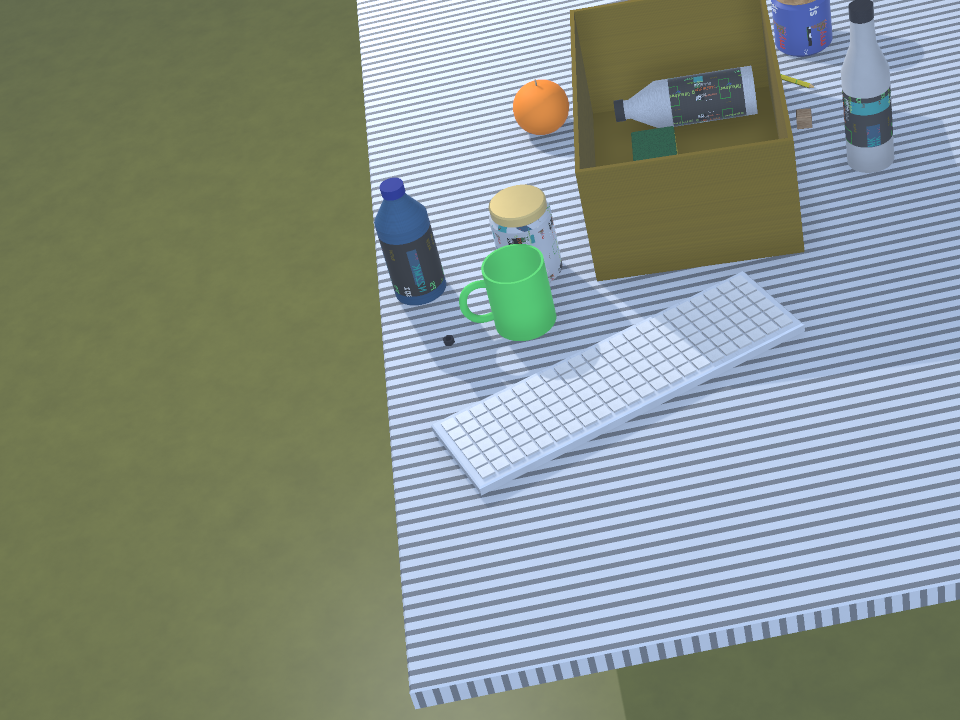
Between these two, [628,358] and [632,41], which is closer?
[628,358]

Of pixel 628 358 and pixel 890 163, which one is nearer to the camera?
pixel 628 358

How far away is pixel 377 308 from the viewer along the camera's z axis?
3.393m

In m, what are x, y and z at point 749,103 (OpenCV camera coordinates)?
(0.364, -0.347, 2.357)

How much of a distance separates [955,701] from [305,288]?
157.6cm

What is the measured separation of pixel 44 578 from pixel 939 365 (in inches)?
66.59

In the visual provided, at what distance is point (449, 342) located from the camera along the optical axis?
2157 millimetres

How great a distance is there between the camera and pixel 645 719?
254.6 centimetres

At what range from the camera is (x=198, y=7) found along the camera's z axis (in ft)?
14.663

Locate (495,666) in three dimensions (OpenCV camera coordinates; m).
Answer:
(0.016, 0.311, 1.770)

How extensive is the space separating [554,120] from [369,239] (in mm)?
1193

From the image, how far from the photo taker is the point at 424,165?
2.468 metres

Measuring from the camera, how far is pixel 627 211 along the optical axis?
2.124 meters

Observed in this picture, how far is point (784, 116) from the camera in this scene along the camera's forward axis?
2088 mm

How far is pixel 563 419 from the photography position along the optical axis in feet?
6.551

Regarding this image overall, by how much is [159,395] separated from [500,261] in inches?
53.37

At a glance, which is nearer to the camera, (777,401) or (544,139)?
(777,401)
